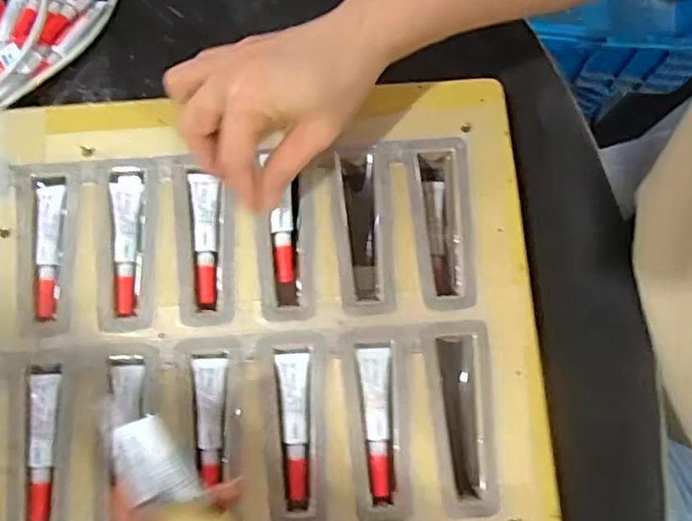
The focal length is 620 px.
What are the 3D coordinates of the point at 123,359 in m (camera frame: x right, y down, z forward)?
(-0.135, 0.060, 0.377)

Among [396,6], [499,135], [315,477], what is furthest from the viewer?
[499,135]

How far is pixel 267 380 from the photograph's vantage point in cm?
37.4

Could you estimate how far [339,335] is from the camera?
378 millimetres

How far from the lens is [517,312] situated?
1.256ft

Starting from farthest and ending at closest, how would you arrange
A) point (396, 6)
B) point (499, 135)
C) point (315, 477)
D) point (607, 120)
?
point (607, 120) → point (499, 135) → point (315, 477) → point (396, 6)

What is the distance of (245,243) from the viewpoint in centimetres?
39.0

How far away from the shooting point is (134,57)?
45.9cm

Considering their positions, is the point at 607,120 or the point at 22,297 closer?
the point at 22,297

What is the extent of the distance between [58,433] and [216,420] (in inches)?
3.71

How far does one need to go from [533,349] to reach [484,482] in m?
0.083

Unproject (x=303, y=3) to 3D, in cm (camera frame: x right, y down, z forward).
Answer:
(-3.2, -19.4, 46.9)

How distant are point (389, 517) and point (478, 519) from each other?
0.165 ft

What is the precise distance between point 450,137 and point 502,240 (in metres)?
0.074

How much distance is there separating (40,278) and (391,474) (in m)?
0.244

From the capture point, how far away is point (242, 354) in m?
0.375

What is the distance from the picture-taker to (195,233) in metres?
0.393

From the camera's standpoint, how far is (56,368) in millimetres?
378

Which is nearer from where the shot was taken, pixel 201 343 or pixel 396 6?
pixel 396 6

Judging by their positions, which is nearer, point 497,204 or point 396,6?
point 396,6

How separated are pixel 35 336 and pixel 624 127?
36.41 inches

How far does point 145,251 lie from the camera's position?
39.0 centimetres

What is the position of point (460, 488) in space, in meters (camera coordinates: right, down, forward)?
(0.066, 0.131, 0.362)
